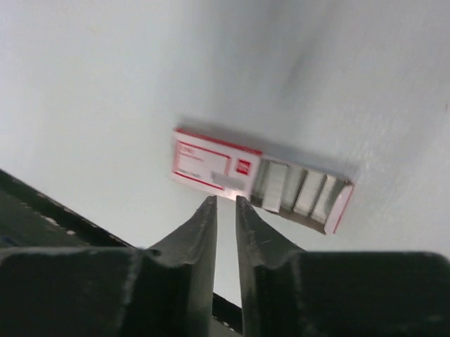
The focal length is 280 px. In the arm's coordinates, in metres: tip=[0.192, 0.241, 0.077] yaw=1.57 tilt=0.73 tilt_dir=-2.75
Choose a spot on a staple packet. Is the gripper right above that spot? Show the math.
Staple packet: at (260, 179)
Going straight down, the gripper lands at: (248, 179)
Offset right in the picture ≈ 0.007 m
Offset up in the picture ≈ 0.000 m
Picture right, in the arm's axes = (cos(yaw), sin(yaw)) = (cos(1.57), sin(1.57)) = (0.001, 1.000)
Picture up, in the arm's axes = (-sin(yaw), cos(yaw)) = (-1.000, 0.001)
Move = offset right · picture right + offset up · picture up = 0.007 · (0.001, 1.000) + 0.000 · (-1.000, 0.001) = (0.000, 0.007) m
Goal = tip + move = (0.192, 0.241) + (0.000, 0.007) = (0.192, 0.248) m
Distance to move = √(0.000² + 0.007²) = 0.007 m
Lined up (within 0.02 m)? 0.007 < 0.02, so yes
